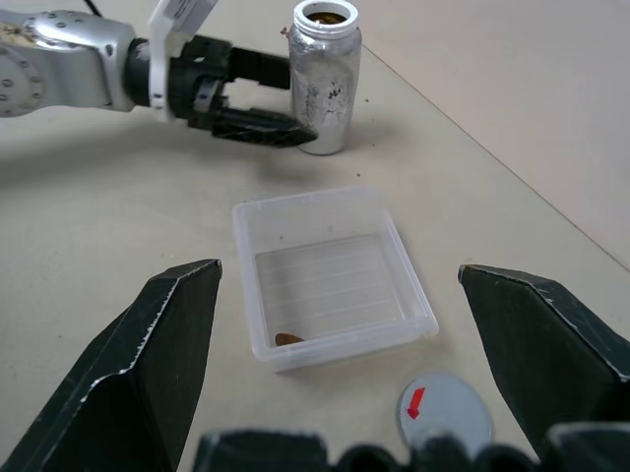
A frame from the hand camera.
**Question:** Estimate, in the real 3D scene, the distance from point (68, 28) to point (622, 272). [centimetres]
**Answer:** Approximately 42.4cm.

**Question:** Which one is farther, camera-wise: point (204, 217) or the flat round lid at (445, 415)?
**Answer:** Point (204, 217).

